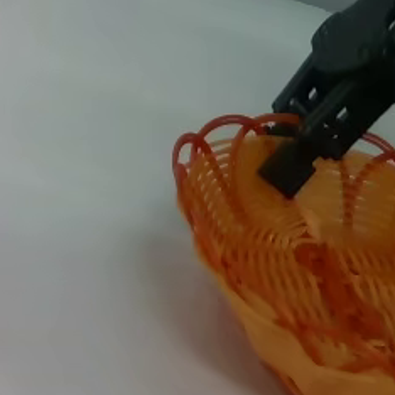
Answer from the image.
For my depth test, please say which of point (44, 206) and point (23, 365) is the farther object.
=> point (44, 206)
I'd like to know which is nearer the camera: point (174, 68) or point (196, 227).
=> point (196, 227)
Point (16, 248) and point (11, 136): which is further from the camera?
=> point (11, 136)
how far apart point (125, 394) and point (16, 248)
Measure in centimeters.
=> 9.3
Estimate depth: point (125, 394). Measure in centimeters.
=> 32.7
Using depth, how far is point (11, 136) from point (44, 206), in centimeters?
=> 6.8
